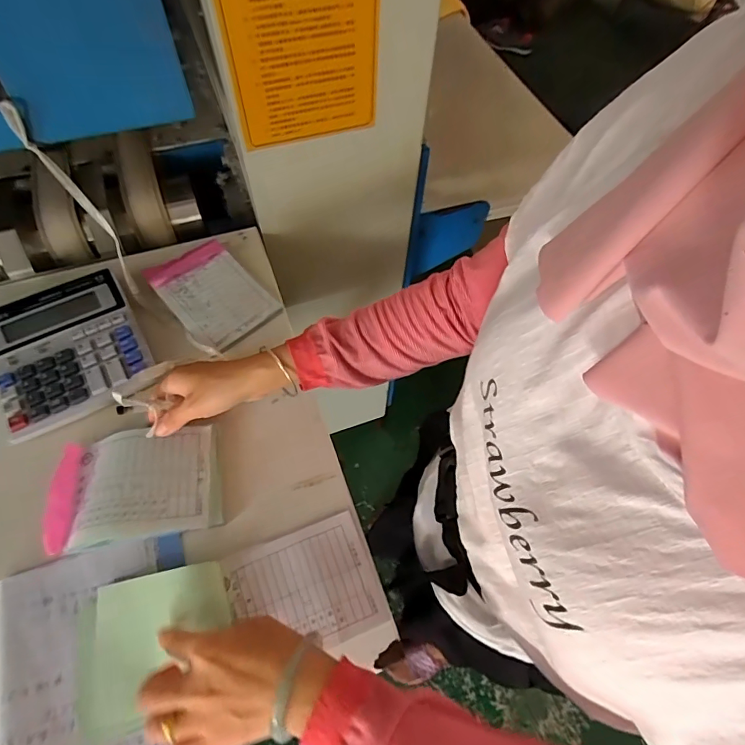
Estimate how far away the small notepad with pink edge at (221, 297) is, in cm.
57.1
